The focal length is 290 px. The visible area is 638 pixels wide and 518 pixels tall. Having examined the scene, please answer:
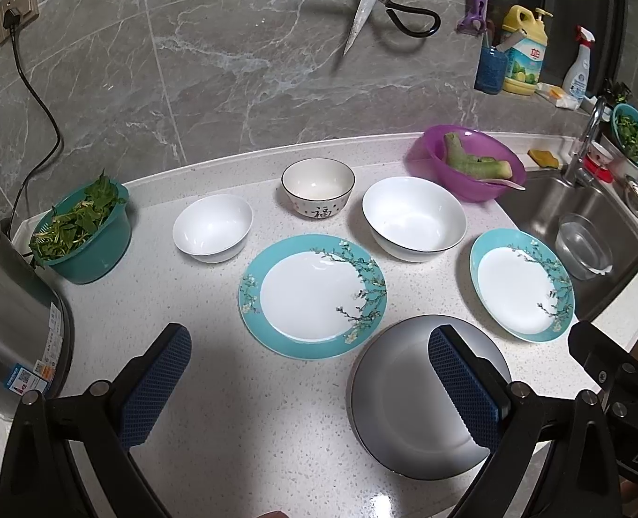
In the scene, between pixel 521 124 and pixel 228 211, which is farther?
pixel 521 124

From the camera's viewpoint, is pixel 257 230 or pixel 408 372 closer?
pixel 408 372

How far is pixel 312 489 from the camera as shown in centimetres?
22.2

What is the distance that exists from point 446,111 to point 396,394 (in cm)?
53.7

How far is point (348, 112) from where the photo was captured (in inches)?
18.38

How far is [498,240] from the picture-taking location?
40.5cm

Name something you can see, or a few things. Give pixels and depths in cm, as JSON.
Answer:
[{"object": "small white bowl", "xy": [213, 228], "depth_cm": 43.6}, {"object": "large white bowl", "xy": [414, 219], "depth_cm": 46.0}, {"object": "patterned bowl", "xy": [318, 188], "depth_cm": 48.2}, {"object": "grey plate", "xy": [405, 399], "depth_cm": 28.3}, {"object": "white counter", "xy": [234, 413], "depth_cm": 27.4}, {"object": "sink", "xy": [540, 209], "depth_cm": 69.9}]

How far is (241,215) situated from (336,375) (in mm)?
267

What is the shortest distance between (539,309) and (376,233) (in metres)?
0.29

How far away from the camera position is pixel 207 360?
0.31 m

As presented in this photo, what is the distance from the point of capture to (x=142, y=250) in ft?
1.37

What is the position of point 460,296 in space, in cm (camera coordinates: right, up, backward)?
(19.7, -5.4, -36.6)

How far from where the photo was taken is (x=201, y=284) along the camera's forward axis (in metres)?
0.38

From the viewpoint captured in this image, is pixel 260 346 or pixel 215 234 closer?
pixel 260 346

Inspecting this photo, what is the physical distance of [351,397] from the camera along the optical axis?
0.931 feet

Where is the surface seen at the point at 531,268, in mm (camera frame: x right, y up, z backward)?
(356, -20, -388)

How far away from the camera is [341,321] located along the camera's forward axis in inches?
13.57

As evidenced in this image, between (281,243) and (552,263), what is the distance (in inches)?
17.66
